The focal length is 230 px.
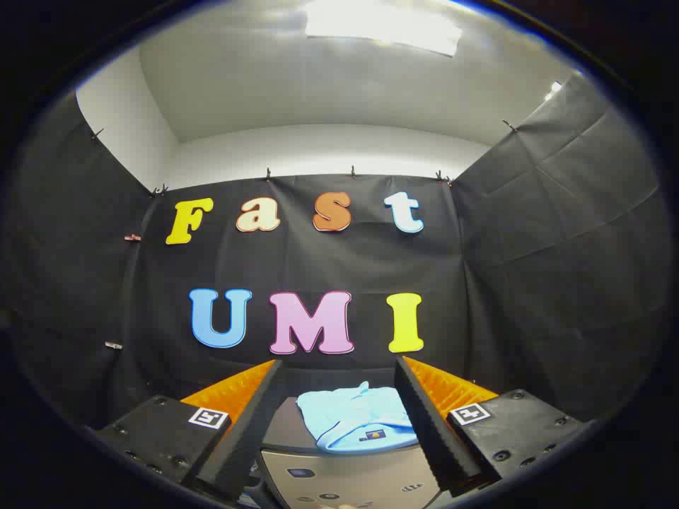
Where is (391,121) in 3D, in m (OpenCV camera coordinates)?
(0.582, -1.740, 2.169)

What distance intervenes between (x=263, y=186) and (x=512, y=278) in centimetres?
136.5

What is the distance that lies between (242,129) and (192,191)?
1.484 m

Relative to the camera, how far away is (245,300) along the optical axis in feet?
3.133

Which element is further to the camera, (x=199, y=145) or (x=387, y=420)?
(x=199, y=145)

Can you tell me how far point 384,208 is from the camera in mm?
1187

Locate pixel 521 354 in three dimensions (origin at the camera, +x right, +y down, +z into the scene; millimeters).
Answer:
(653, 400, 556)

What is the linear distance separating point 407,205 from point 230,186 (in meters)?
1.065

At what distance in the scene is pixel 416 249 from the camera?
107.6cm

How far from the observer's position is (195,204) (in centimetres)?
121.2

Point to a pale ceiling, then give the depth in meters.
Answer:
[320, 92], 1.781 meters

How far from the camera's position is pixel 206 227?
113.0cm

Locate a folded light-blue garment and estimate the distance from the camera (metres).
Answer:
(353, 418), 0.338 metres

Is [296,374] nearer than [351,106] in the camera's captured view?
Yes

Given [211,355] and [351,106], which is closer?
[211,355]

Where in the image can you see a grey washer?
(348, 477)

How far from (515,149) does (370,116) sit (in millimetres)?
1928

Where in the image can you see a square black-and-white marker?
[209, 417]

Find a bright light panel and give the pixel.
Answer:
(383, 28)

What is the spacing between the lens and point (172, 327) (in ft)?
2.860

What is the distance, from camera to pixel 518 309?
25.41 inches

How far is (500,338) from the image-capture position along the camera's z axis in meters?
0.689
